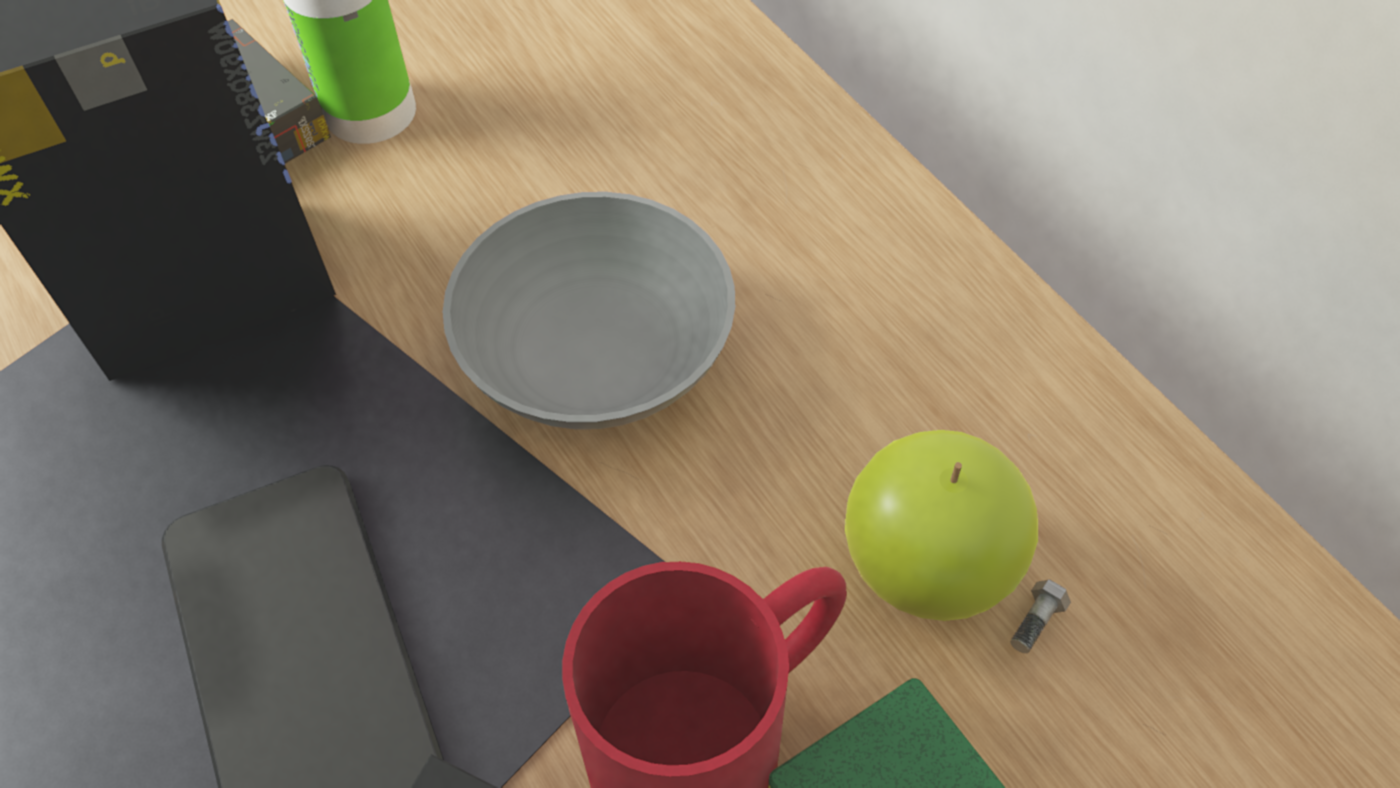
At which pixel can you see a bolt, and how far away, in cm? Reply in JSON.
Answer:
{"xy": [1040, 613], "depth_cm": 46.5}

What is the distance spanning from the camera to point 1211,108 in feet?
1.940

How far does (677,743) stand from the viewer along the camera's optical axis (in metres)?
0.446

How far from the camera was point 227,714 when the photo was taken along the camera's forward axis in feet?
1.469

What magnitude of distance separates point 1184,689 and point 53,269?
448 mm

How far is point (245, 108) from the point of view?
46.8 cm

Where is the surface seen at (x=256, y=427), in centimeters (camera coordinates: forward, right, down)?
(52.5, -18.4, 1.4)

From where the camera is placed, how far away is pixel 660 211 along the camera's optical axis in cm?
54.6

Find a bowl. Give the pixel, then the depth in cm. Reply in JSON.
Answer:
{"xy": [589, 309], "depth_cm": 55.4}

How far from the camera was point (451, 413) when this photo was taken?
0.528 meters

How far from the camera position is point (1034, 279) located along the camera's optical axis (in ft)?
1.857

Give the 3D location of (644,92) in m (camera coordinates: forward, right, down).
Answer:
(0.636, -0.028, -0.151)

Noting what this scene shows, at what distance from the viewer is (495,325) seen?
1.773ft

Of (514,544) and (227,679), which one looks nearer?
(227,679)

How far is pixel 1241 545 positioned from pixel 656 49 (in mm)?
369

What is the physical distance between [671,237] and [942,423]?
0.460ft

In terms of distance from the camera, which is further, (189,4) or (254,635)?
(254,635)

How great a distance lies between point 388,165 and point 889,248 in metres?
0.242
